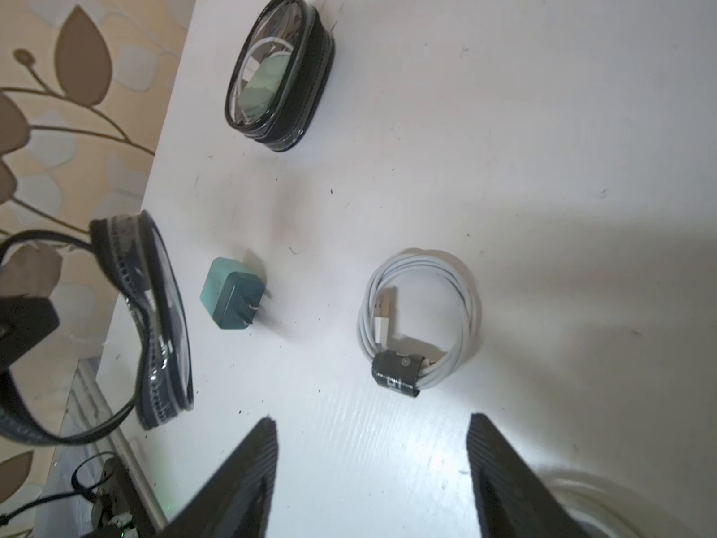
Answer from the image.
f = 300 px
1. What's the depth to point (537, 339)?
around 13.0 cm
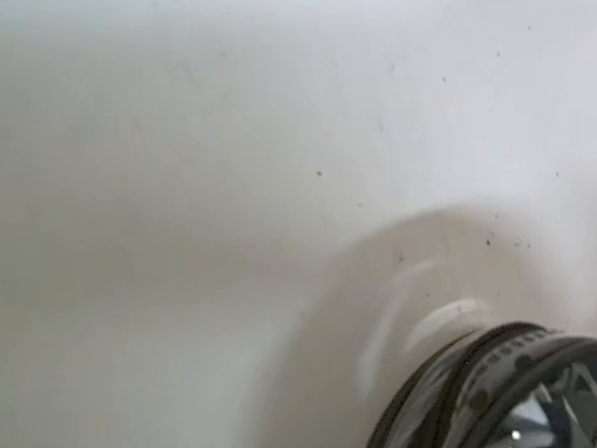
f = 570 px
2. What's the depth to point (169, 194)?
around 9.6 cm
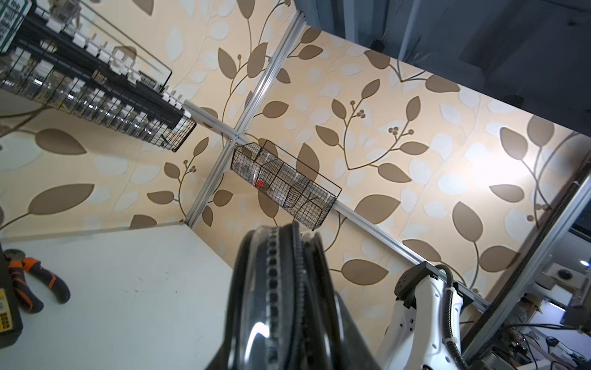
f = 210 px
3. What's the depth to point (87, 299)?
around 41.4 cm
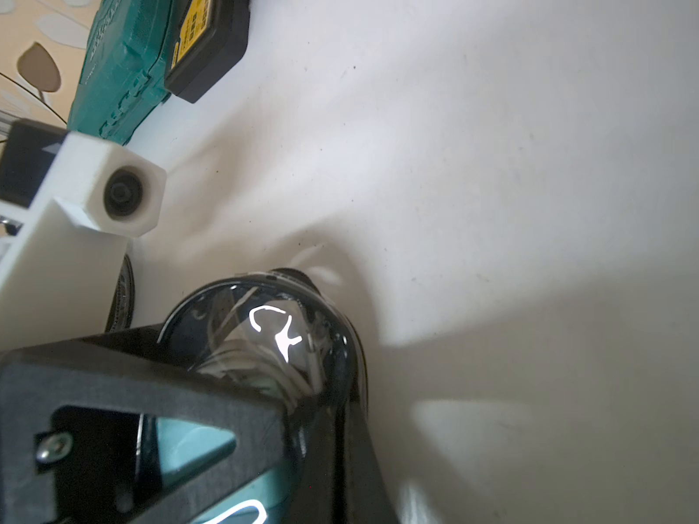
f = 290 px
4. What's the depth to point (164, 130)?
around 30.1 cm
